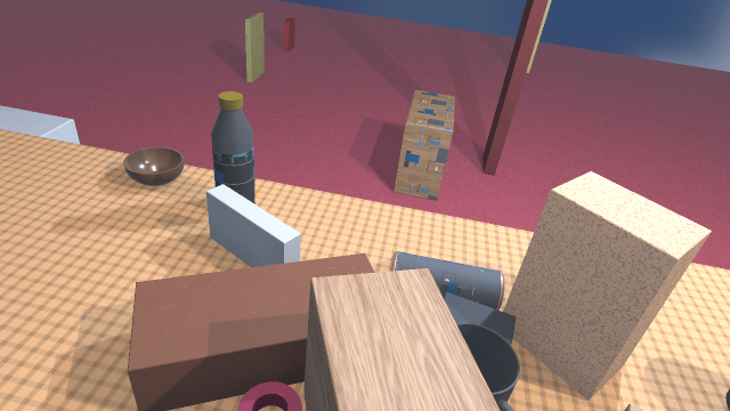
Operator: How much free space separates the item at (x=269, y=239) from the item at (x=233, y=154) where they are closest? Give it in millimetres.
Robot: 28 mm
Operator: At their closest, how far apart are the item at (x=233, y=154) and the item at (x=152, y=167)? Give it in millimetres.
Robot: 77 mm
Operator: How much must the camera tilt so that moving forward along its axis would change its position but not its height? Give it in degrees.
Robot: 34 degrees
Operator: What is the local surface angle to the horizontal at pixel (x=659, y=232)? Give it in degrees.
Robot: 0 degrees
